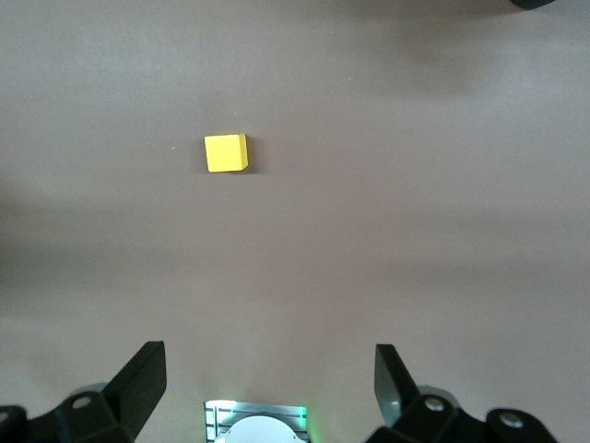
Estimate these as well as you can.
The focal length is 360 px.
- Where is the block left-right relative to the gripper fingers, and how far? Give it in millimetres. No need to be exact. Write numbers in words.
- left: eighty-six millimetres
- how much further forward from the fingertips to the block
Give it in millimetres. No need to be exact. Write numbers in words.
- three hundred fifty-six millimetres
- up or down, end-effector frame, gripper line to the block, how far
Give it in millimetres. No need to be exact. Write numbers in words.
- up: one hundred twenty millimetres
